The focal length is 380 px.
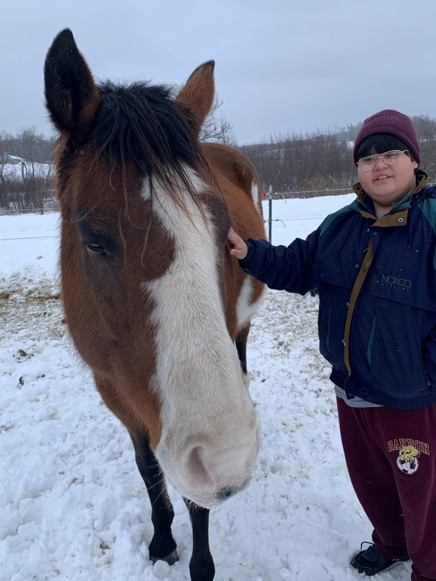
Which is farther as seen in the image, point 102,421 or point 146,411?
point 102,421

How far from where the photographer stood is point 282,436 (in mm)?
3593

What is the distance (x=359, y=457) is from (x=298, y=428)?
61.0 inches

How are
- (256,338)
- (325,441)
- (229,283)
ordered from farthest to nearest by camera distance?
(256,338) > (325,441) > (229,283)

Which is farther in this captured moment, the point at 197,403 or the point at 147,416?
the point at 147,416

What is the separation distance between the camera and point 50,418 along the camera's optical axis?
4.08 metres

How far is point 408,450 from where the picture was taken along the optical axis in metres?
1.79

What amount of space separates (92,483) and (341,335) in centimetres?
245

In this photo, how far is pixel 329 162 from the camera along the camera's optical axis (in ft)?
107

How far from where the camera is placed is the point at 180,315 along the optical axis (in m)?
1.32

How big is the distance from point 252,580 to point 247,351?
3235mm

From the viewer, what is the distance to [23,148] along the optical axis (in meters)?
24.6

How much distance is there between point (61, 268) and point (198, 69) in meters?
1.55

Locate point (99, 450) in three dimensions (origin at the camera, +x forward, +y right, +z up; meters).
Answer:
(3.55, -1.06, -1.45)

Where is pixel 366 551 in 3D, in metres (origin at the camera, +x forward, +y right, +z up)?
(2.37, 0.91, -1.59)

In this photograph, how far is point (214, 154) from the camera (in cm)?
428

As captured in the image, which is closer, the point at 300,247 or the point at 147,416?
the point at 147,416

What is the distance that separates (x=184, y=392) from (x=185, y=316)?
255mm

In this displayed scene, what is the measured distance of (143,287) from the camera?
1.41 meters

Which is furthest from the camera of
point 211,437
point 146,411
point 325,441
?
point 325,441

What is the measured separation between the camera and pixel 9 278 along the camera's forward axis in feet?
29.3

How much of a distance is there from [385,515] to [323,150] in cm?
3831

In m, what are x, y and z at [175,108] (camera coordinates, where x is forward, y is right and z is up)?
(1.76, -0.20, 0.86)
